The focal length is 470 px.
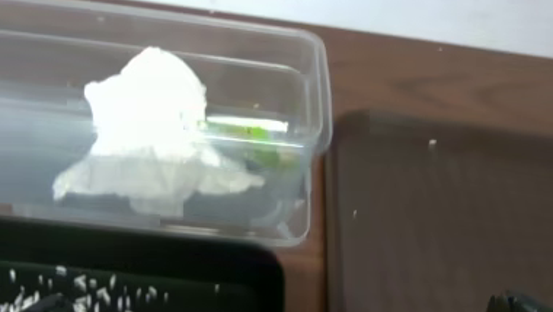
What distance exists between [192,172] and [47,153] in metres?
0.091

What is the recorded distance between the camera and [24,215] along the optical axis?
0.341 m

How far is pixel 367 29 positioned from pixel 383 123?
0.179 m

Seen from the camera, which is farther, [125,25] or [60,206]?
[125,25]

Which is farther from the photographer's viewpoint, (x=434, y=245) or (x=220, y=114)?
(x=220, y=114)

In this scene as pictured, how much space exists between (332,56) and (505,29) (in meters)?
0.228

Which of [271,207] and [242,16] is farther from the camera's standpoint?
[242,16]

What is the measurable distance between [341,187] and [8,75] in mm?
309

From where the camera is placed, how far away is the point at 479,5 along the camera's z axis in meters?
0.561

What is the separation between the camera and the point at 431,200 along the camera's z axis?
0.405 m

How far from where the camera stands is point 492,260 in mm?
370

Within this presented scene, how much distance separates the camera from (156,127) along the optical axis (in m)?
0.276

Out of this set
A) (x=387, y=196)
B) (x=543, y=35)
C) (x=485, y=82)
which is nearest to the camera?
(x=387, y=196)

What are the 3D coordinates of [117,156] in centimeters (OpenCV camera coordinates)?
(-10.0, 0.0, 29.9)

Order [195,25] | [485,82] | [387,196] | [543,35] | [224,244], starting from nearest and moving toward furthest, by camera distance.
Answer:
[224,244]
[195,25]
[387,196]
[485,82]
[543,35]

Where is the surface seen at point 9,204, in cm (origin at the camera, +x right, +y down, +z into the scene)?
(-19.1, 3.5, 33.8)

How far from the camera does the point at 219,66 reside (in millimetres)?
392

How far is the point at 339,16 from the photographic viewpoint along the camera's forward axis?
0.579m

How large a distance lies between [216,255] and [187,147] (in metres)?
0.074

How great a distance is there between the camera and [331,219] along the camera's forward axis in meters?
0.375

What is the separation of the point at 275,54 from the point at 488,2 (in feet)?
1.073

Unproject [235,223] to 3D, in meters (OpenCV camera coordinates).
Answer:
(-0.030, 0.049, 0.347)

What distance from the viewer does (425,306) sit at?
0.334m
